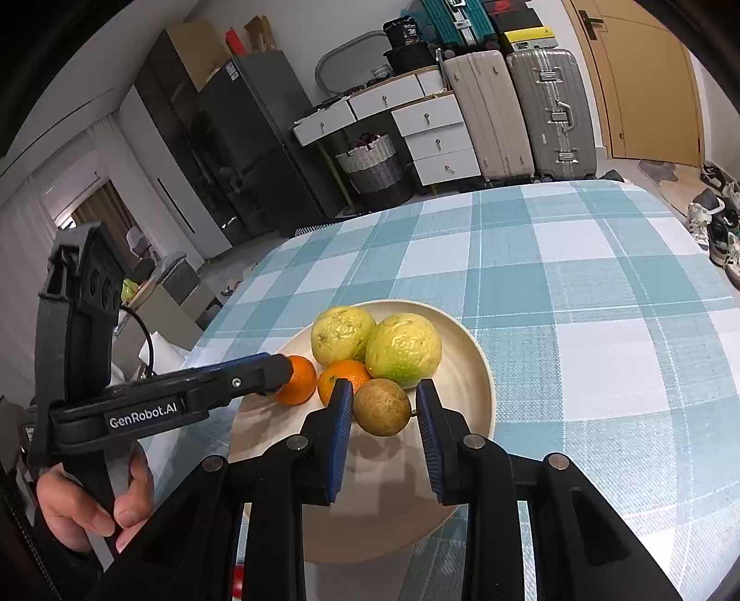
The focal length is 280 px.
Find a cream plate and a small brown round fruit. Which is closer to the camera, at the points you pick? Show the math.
Cream plate: at (386, 508), depth ≈ 13.8 cm
Small brown round fruit: at (381, 407), depth ≈ 11.5 cm
Compare the depths: 11.5 < 13.8
Answer: small brown round fruit
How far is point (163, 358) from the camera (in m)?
0.46
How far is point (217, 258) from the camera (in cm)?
278.5
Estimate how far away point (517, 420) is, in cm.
14.9
